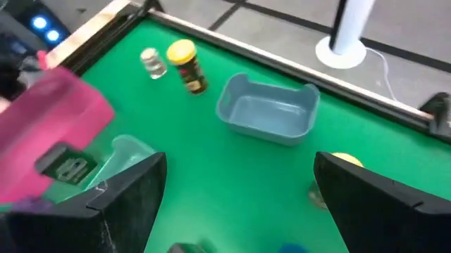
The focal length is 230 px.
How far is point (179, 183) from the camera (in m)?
0.401
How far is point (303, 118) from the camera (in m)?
0.408
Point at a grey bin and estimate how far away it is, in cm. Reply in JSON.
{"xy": [268, 112], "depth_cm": 43.1}
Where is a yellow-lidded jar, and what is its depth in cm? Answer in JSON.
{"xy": [180, 53], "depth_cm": 40.2}
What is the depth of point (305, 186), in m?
0.360
